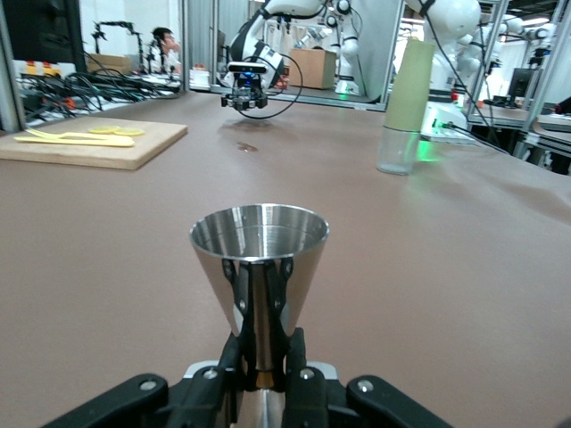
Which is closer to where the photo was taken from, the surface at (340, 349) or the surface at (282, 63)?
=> The surface at (340, 349)
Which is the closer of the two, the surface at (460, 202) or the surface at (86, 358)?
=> The surface at (86, 358)
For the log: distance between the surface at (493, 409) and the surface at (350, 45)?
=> Roughly 301.4 cm
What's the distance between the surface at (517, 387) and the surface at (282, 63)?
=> Roughly 92.9 cm
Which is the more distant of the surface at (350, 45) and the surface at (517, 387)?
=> The surface at (350, 45)
